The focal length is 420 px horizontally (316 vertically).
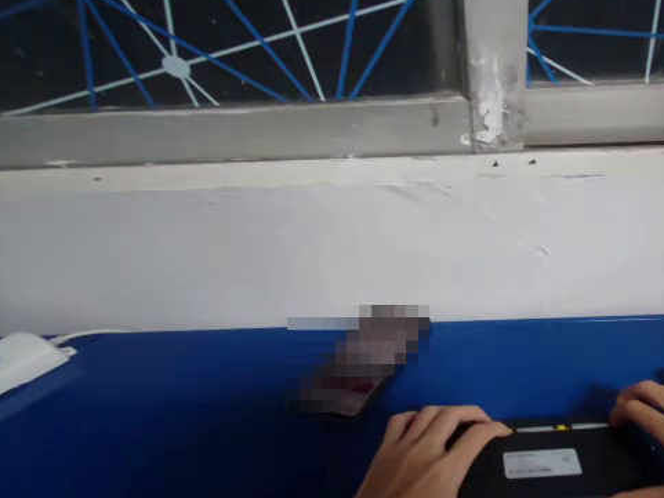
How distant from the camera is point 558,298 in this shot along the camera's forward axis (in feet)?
1.423

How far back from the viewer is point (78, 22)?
17.33 inches

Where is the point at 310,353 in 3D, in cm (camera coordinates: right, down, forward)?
(-1.5, 12.8, 42.7)

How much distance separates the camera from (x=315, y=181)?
0.401 metres

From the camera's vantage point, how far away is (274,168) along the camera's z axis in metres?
0.452

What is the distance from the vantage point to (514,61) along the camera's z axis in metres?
0.337

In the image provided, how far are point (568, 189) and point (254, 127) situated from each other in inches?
12.23

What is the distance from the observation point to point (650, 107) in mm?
356

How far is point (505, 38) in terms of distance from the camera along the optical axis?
12.85 inches

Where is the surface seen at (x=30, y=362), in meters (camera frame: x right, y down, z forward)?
(-0.299, 0.159, 0.578)

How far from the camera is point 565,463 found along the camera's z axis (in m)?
0.281

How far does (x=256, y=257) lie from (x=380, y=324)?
5.92 inches

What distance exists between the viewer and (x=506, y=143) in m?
0.387

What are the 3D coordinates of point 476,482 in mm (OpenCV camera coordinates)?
(100, 220, 288)
